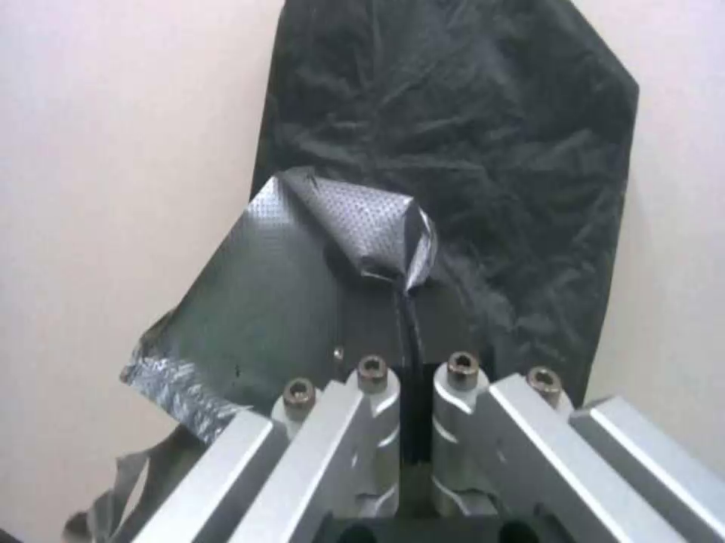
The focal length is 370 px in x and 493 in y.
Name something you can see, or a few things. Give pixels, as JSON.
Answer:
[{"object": "trash bag", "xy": [303, 272]}]

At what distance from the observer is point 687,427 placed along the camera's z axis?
0.293 m

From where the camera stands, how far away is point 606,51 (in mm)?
269

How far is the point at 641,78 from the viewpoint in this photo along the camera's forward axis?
27.1 centimetres

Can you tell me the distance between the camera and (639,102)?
0.894 ft
